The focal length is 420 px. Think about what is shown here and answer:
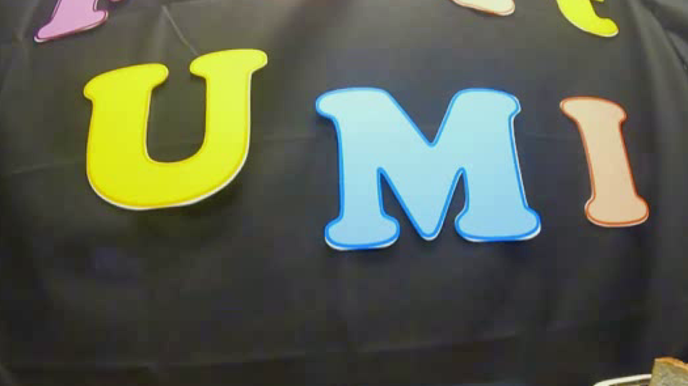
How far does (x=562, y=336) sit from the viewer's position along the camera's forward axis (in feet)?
2.046

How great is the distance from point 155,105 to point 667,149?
39.85 inches

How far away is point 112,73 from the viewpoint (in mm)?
621

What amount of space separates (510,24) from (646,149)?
41.4 centimetres

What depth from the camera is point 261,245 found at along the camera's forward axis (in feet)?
1.929

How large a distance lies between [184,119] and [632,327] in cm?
91.4

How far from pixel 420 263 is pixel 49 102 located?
0.706 metres

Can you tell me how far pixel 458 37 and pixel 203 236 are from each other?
60.1cm

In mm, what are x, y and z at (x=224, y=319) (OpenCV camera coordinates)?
(-171, 201, 556)

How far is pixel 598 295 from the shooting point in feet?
2.137

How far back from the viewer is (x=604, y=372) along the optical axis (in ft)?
2.042

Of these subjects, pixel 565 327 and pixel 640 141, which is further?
pixel 640 141

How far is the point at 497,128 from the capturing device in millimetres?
686

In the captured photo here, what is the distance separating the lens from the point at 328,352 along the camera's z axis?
1.852ft

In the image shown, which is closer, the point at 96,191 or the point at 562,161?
the point at 96,191

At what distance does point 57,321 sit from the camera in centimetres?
51.6

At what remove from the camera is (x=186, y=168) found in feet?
1.962

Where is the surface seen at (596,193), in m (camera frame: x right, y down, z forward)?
(0.469, -0.030, 0.694)

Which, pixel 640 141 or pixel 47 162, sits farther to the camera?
pixel 640 141

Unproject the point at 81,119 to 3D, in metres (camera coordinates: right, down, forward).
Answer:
(-0.424, -0.170, 0.597)

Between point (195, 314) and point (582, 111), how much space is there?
810 millimetres
